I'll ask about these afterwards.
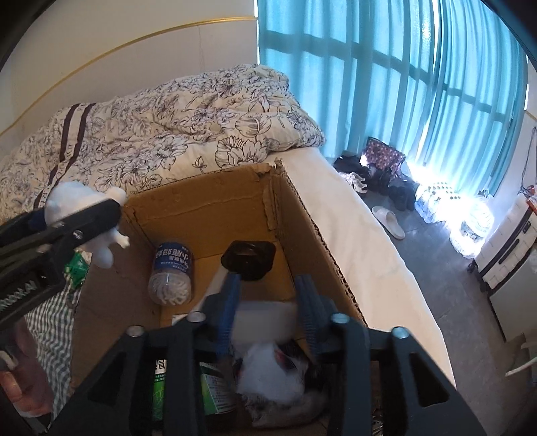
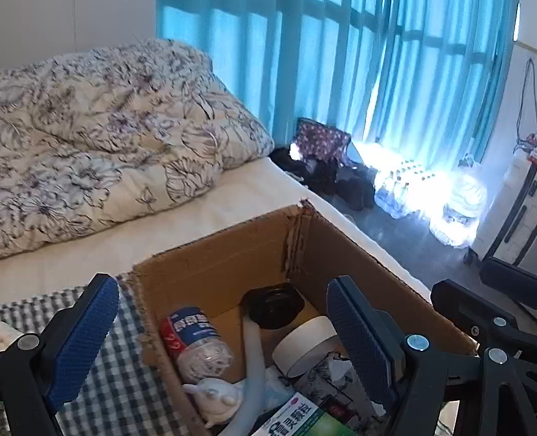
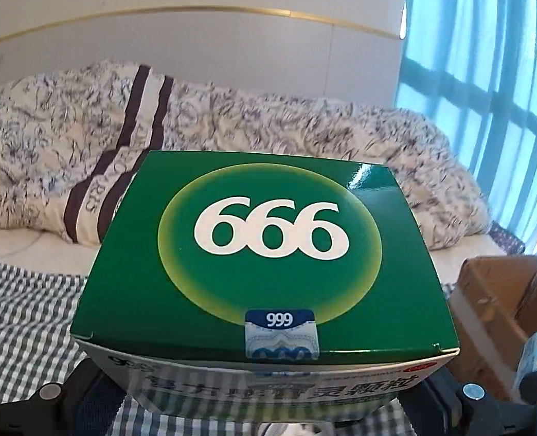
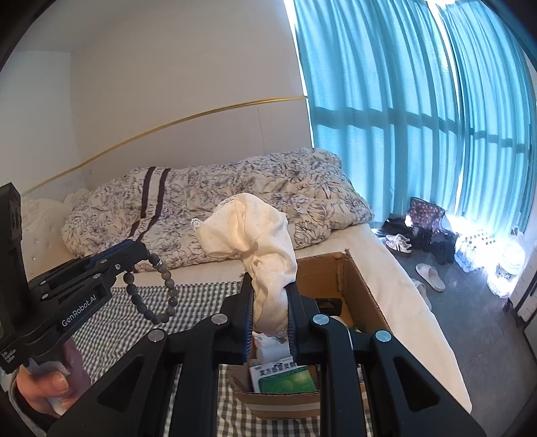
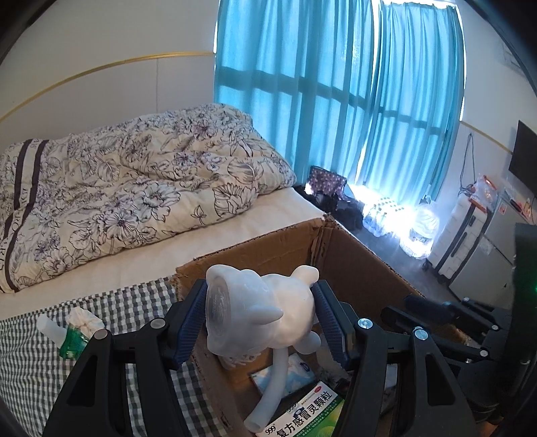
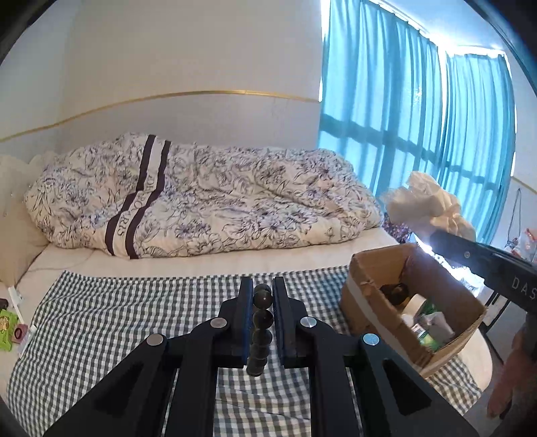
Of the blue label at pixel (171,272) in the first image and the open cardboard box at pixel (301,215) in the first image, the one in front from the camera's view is the open cardboard box.
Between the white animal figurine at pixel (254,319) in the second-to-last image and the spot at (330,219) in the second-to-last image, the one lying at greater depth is the spot at (330,219) in the second-to-last image.
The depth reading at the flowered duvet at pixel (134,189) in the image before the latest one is 49 cm.
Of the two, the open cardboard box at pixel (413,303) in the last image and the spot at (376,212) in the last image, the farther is the spot at (376,212) in the last image.
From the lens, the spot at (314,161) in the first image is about 54 cm away.
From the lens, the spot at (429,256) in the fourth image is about 128 cm away.
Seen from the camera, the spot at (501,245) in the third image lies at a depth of 168 cm.
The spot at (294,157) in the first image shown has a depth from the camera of 55 cm.
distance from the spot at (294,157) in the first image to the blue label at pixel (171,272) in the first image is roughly 44 cm
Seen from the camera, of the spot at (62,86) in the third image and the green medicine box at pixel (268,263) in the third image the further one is the spot at (62,86) in the third image.
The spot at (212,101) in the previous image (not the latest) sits 102 cm from the camera.
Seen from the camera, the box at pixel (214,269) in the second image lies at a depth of 36 cm.
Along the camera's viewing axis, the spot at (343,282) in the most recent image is 52 cm out.
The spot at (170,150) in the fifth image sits 57 cm from the camera.
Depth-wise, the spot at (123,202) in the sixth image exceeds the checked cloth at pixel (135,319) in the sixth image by 31 cm.
